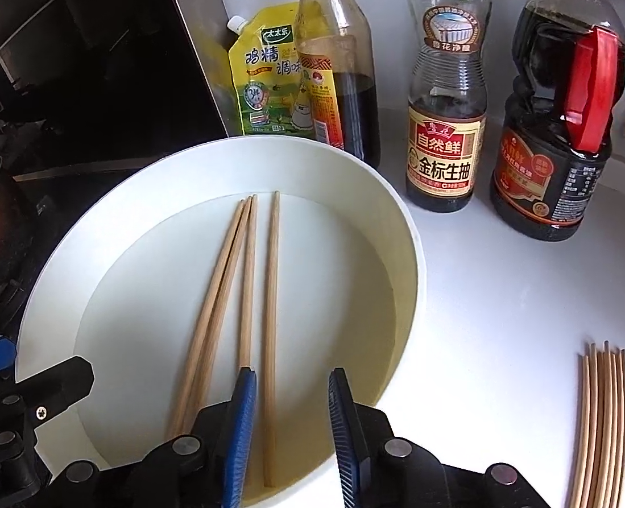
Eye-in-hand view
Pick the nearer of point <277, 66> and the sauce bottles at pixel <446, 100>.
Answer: sauce bottles at pixel <446, 100>
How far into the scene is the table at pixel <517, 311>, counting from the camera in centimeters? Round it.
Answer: 23
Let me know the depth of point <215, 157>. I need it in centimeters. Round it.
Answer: 30
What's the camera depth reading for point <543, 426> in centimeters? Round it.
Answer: 18
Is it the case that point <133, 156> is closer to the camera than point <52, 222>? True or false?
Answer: false
